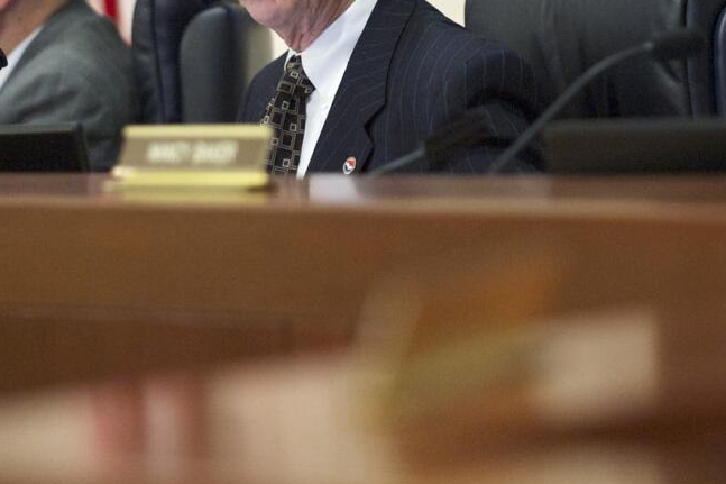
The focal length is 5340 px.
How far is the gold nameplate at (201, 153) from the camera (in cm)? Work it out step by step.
Edges: (117, 157), (268, 156)
Actual size parallel to the image plane ≈ 10.0 cm
Size in pixels = √((268 - 117)² + (157 - 156)²) = 151 px
Depth = focal length × actual size / size in pixels = 5340 × 10.0 / 151 = 353.6 cm
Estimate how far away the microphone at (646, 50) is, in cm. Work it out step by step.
Edges: (491, 170), (703, 38)
Actual size parallel to the image plane ≈ 17.6 cm
Size in pixels = √((703 - 491)² + (170 - 38)²) = 250 px
Depth = focal length × actual size / size in pixels = 5340 × 17.6 / 250 = 375.9 cm
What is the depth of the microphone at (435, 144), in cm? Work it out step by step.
Edges: (372, 176), (486, 116)
Actual size parallel to the image plane ≈ 8.9 cm
Size in pixels = √((486 - 372)² + (176 - 116)²) = 129 px
Depth = focal length × actual size / size in pixels = 5340 × 8.9 / 129 = 368.4 cm
